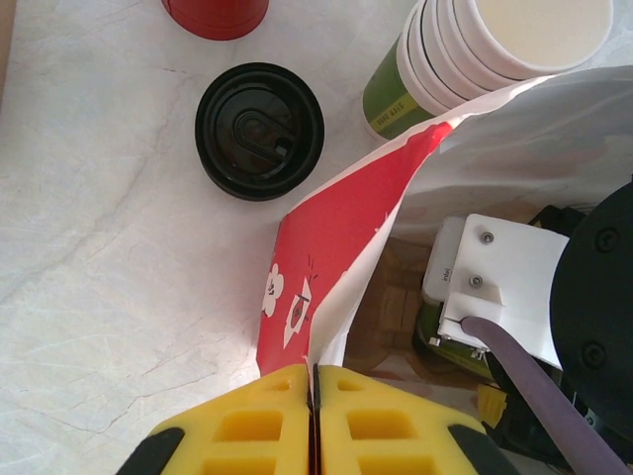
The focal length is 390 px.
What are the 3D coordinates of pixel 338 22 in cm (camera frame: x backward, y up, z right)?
(-35.1, 19.7, 2.5)

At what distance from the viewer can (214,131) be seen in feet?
0.885

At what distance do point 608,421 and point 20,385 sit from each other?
0.339 meters

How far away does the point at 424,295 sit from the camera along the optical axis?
6.79 inches

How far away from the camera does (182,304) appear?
30.5 cm

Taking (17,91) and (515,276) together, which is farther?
(17,91)

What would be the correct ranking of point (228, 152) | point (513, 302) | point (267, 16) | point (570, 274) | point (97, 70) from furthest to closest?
point (267, 16) → point (97, 70) → point (228, 152) → point (513, 302) → point (570, 274)

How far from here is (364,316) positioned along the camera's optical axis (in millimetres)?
294

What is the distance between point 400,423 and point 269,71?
0.805ft

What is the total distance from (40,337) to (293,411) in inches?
11.40

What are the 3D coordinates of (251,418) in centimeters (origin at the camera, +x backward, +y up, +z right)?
(-6.9, -3.2, -1.1)

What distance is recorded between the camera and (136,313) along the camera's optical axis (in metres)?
0.296

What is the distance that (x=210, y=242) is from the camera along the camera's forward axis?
1.025ft

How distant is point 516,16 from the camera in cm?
18.9

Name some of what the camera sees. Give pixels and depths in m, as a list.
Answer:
- loose black lid (258, 131): 0.281 m

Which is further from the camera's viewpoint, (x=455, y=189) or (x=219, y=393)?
(x=219, y=393)

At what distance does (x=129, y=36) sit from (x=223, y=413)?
1.088 feet

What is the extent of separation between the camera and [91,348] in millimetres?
287
